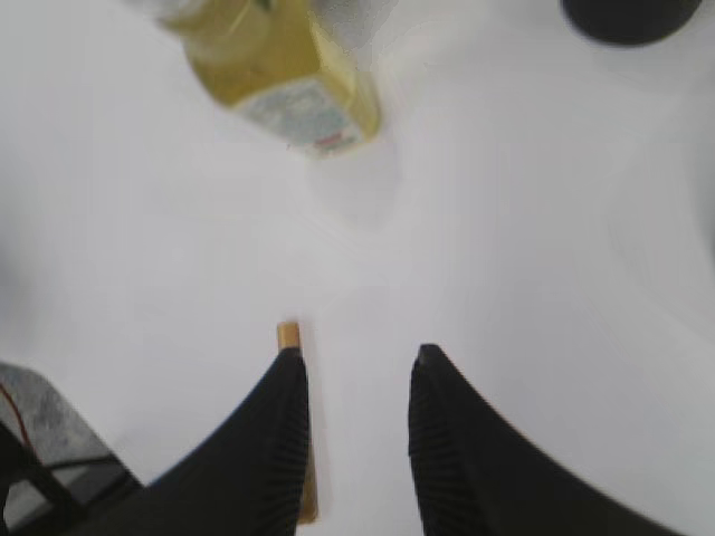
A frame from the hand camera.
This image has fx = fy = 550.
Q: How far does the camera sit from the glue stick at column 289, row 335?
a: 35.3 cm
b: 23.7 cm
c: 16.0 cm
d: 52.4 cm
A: a: 35.3 cm
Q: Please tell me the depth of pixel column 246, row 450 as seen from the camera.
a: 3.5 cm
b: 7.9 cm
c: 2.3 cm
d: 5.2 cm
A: b: 7.9 cm
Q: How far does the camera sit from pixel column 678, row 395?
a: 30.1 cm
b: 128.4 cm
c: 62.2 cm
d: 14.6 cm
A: a: 30.1 cm
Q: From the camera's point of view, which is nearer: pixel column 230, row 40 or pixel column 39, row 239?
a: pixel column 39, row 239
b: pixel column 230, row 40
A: b: pixel column 230, row 40
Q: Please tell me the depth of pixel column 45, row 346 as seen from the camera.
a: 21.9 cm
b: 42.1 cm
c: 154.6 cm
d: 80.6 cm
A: b: 42.1 cm
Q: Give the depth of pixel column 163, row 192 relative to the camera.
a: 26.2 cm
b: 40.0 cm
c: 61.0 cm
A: b: 40.0 cm
